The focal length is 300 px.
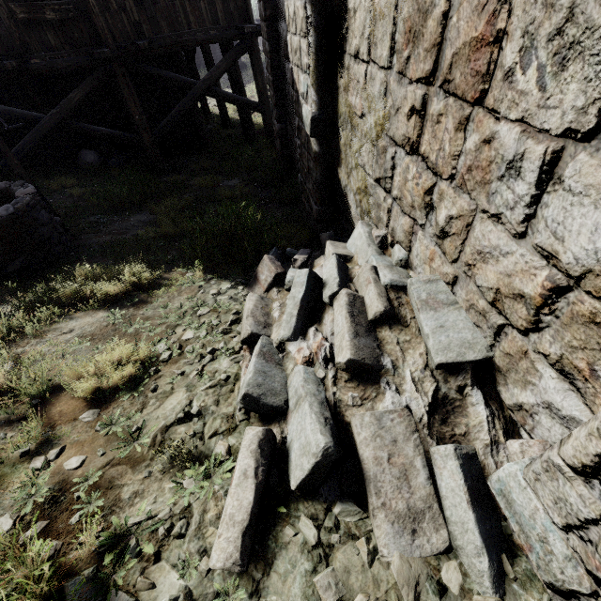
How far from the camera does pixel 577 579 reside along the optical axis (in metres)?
1.19

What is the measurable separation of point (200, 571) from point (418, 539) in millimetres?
1127

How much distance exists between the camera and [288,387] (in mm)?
2295

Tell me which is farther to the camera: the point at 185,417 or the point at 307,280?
the point at 307,280

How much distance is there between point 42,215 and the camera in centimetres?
470

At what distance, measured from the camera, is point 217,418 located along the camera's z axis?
2.30 metres

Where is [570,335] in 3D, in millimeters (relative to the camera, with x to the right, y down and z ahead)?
(1250, 163, 1392)

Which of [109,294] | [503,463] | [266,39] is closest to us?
[503,463]

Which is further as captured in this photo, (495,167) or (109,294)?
(109,294)

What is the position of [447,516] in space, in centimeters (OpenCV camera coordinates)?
(80, 117, 163)

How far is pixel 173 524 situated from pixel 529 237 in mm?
2459

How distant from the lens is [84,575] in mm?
1498

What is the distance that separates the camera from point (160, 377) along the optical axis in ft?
8.79

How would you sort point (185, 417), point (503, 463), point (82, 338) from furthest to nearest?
1. point (82, 338)
2. point (185, 417)
3. point (503, 463)

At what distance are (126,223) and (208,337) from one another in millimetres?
5381

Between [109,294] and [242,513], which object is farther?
[109,294]

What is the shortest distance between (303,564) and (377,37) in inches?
147

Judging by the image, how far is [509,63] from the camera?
55.3 inches

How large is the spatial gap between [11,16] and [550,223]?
11826 millimetres

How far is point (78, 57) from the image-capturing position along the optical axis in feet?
26.6

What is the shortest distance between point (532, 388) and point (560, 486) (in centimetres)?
58

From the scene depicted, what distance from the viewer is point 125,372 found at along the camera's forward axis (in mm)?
2609

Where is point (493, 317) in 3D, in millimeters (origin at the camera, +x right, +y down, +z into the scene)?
(1193, 107, 1858)
